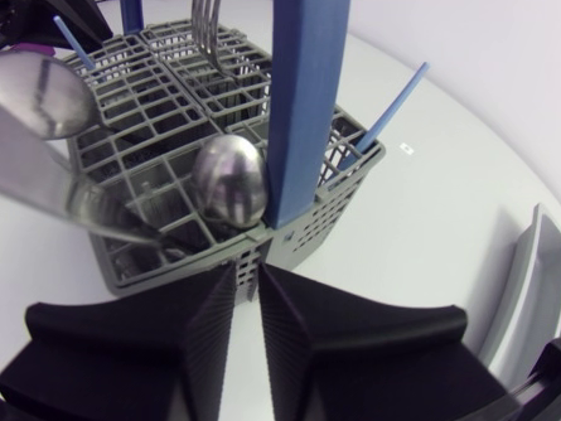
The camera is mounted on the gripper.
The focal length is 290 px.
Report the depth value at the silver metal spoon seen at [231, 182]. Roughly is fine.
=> 0.10 m
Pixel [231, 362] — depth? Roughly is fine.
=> 0.18 m
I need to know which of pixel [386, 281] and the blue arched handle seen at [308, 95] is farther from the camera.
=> Pixel [386, 281]
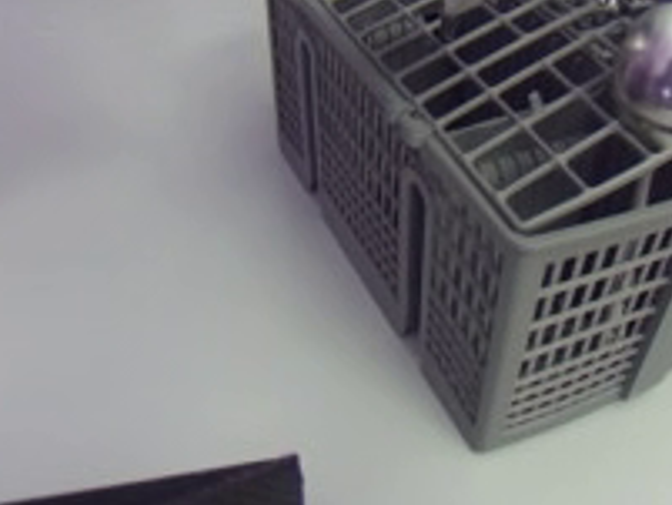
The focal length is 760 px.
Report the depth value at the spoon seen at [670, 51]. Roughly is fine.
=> 0.17 m
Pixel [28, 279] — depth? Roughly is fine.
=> 0.35 m
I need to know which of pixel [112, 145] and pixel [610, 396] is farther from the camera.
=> Pixel [112, 145]
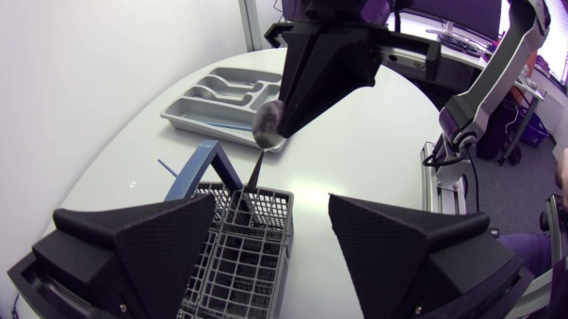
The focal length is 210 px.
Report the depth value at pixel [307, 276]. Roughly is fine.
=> 0.29 m
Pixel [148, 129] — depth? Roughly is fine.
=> 0.56 m
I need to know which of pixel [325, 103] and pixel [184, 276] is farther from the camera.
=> Pixel [325, 103]
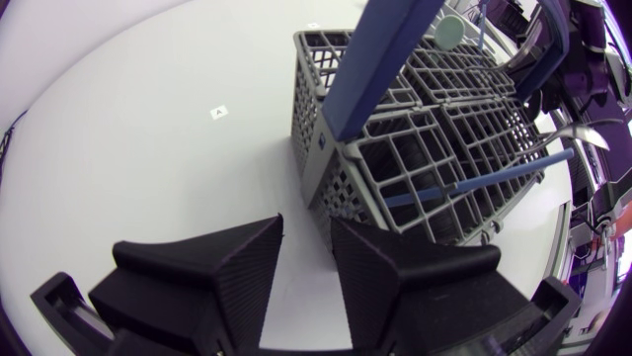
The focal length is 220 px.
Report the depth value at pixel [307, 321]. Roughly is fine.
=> 0.15 m
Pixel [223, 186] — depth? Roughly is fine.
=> 0.20 m
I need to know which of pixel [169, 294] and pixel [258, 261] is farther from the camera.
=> Pixel [258, 261]
